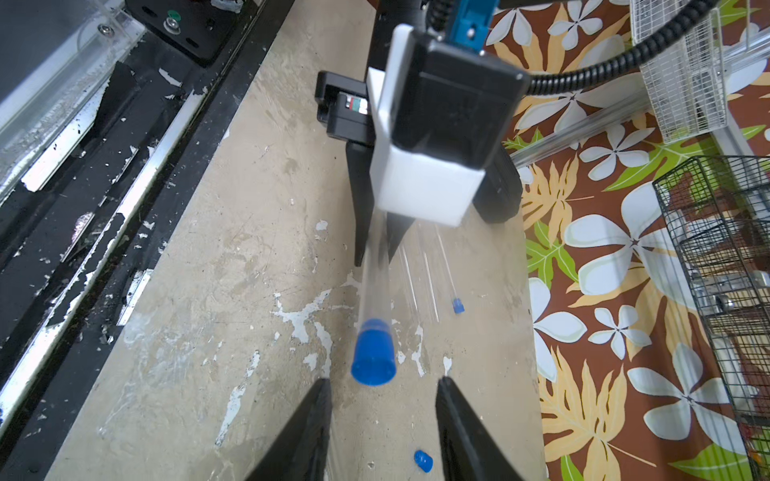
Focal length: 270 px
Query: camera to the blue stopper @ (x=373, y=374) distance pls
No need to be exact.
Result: About 97 millimeters.
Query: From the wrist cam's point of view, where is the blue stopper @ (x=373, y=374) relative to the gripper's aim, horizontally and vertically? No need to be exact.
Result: Left by 4 millimeters, then up by 4 millimeters.
